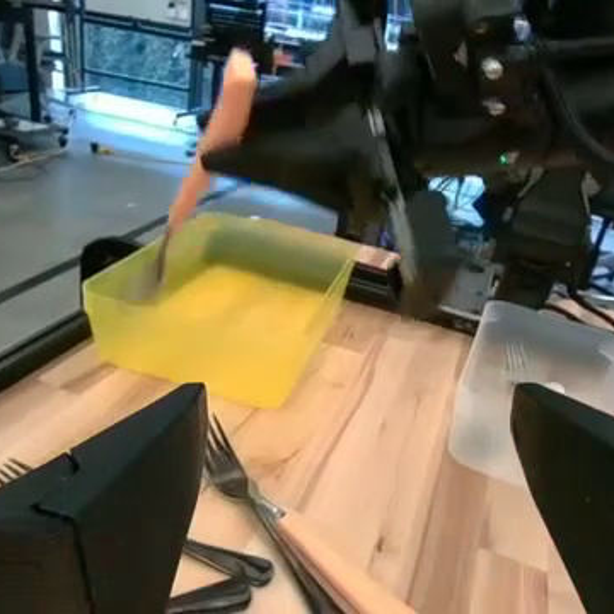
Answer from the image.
Q1. Do the fingers need to come up or go down in the wrist cam's view to aim at the handle at (348, 579)?
1: down 2: up
A1. 1

Q2. How far forward, along the gripper's axis, is the handle at (348, 579) from the tips of the jaws?
1: 7.4 cm 2: 13.9 cm 3: 26.1 cm
A2. 2

